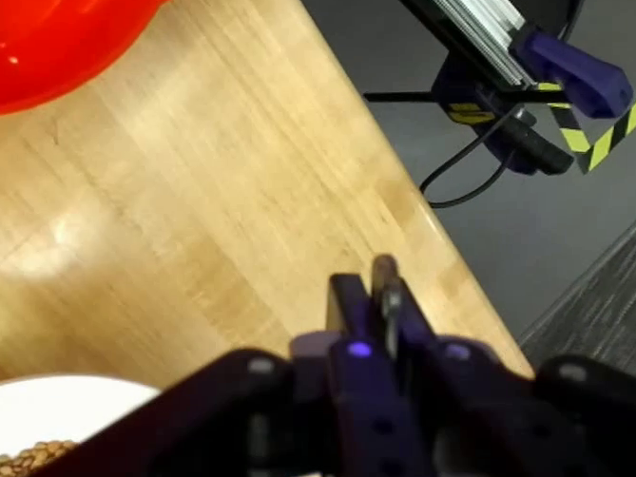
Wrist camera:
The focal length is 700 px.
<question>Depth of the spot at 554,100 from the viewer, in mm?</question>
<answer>Around 514 millimetres.</answer>
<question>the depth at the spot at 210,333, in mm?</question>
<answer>Close to 322 millimetres.</answer>
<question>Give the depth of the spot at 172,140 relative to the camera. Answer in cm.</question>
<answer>29.9 centimetres or so.</answer>
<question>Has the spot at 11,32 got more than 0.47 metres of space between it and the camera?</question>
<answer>no</answer>
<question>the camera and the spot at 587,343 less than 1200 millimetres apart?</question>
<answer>no</answer>
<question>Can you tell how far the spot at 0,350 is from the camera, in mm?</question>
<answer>Approximately 280 millimetres.</answer>
